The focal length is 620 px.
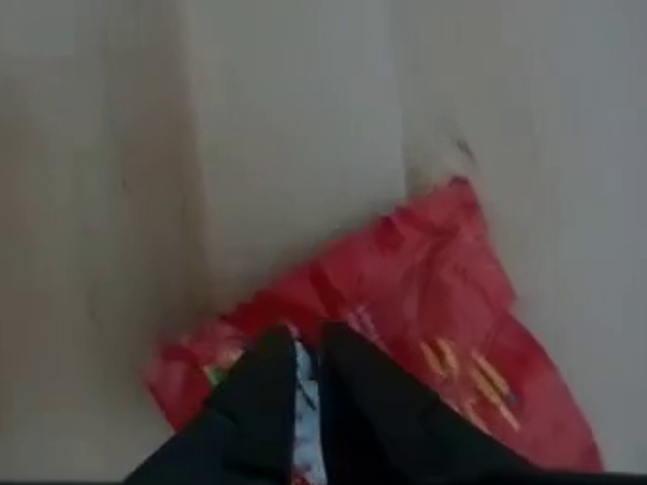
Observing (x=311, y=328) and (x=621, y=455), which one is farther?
(x=621, y=455)

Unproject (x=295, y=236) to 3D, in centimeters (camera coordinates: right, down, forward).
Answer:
(-0.6, -0.1, 12.5)

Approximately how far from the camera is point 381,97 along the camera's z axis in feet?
0.415

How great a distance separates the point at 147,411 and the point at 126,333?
0.64 inches

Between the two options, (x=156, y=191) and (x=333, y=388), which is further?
(x=156, y=191)

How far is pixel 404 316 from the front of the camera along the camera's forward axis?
4.59 inches

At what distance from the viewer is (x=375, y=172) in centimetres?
12.8

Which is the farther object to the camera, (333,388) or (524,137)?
(524,137)

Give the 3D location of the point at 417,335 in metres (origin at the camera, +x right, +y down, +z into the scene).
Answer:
(0.017, 0.017, 0.117)

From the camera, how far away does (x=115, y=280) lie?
0.116 metres

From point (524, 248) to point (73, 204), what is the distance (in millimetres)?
93

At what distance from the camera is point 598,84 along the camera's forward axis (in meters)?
0.139

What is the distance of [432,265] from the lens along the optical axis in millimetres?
119

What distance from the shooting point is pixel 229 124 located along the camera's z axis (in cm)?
11.9

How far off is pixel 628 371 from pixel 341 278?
75 mm

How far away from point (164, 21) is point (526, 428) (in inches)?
4.03

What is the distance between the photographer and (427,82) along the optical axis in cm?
12.9

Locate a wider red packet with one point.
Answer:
(392, 345)
